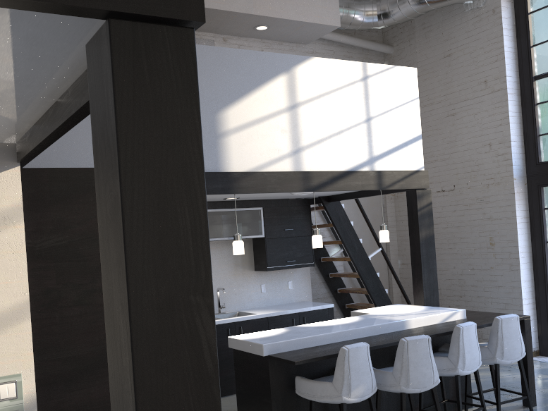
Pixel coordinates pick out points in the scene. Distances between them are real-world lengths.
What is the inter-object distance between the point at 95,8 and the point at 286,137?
15.8 ft

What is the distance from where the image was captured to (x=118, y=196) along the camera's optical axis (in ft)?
3.56

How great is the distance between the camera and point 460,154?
8815 millimetres

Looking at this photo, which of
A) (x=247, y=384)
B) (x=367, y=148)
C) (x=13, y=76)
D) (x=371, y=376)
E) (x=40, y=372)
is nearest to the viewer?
(x=13, y=76)

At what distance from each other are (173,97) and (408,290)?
9112mm

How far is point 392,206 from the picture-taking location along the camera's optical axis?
1001cm

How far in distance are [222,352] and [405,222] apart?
405cm

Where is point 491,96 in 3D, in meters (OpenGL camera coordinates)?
(2.88, 1.44, -8.34)

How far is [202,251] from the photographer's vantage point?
1137mm

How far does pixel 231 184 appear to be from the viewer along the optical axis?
5.48 m

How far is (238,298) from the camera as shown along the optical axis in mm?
8038

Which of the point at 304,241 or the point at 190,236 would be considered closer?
the point at 190,236

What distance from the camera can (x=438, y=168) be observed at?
30.2ft

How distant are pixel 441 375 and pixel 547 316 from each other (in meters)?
3.41

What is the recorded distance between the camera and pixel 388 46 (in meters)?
9.88

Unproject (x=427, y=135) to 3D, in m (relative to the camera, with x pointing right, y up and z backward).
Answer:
(2.29, 1.05, -9.37)

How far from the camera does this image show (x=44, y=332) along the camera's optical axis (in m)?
2.80

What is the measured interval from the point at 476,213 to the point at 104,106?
8097 mm

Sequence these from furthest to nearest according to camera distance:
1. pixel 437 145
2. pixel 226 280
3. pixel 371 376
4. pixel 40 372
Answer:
pixel 437 145 > pixel 226 280 > pixel 371 376 > pixel 40 372

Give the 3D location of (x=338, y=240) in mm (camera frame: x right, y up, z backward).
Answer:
(899, -489, -8635)

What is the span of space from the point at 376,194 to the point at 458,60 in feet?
9.04

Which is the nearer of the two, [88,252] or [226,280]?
[88,252]

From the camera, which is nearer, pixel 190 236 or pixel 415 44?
pixel 190 236
